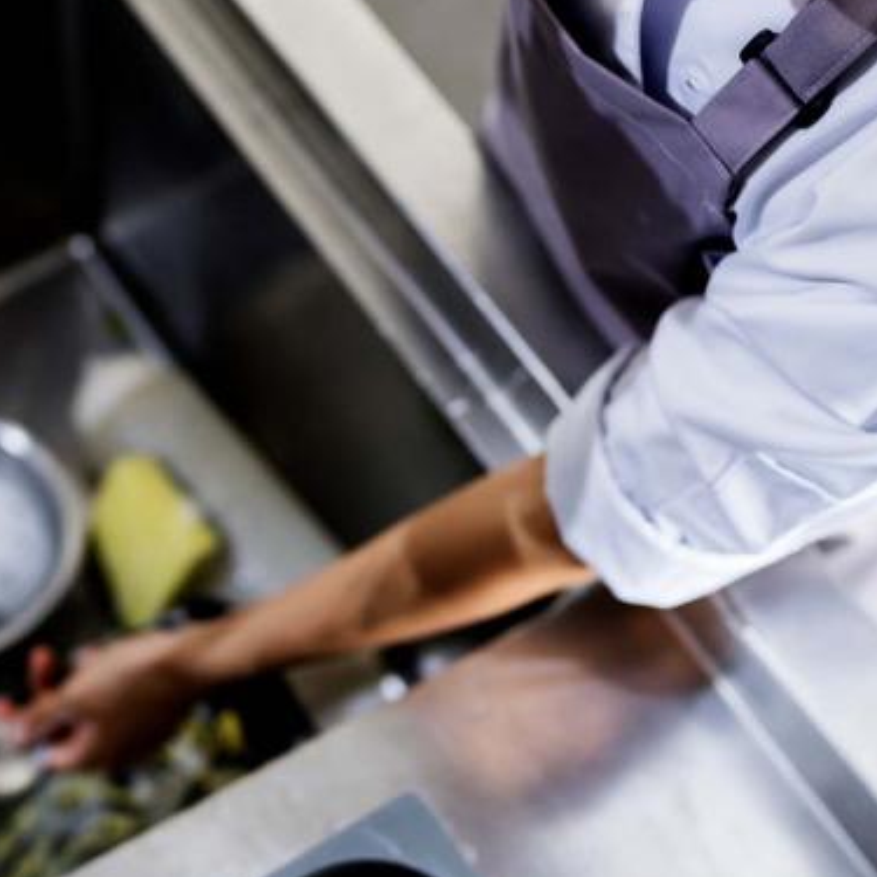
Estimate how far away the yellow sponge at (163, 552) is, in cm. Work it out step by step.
Opposite edges: (105, 467), (199, 576)
Actual size ≈ 10.1 cm
Size in the image = √((199 − 105)² + (576 − 467)²) = 144 px
Focal length ≈ 1970 px
Depth = focal length × actual size / size in the image = 1970 × 10.1 / 144 = 138.2 cm
